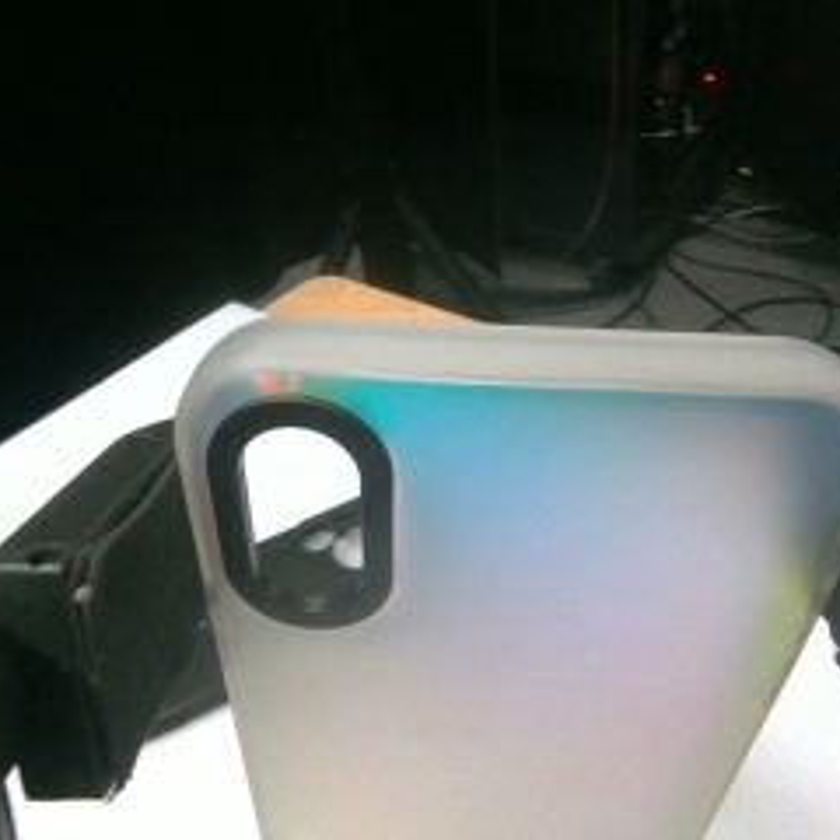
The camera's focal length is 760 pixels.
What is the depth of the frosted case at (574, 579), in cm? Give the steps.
Actual size ≈ 6.6 cm
Edge pixels: (204, 579), (834, 579)
Apparent size = 834 − 204 = 630 px
Depth = focal length × actual size ÷ apparent size = 760 × 6.6 ÷ 630 = 8.0 cm
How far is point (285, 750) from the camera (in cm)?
9.5
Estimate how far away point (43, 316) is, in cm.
113.5
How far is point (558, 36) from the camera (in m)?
1.31
